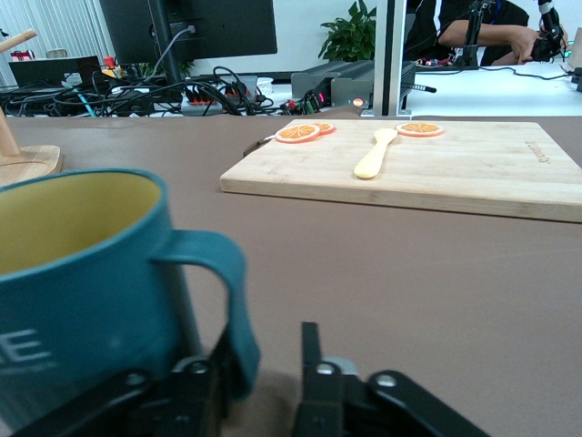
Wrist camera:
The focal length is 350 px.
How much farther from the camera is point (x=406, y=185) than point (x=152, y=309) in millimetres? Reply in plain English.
Just about 192 millimetres.

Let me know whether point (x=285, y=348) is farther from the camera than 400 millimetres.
Nope.

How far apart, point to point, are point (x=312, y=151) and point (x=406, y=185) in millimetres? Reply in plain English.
Straight line: 132 millimetres.

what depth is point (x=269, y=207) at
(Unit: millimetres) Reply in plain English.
Depth: 326 millimetres.

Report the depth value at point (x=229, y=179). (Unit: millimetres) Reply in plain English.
Approximately 353 millimetres.

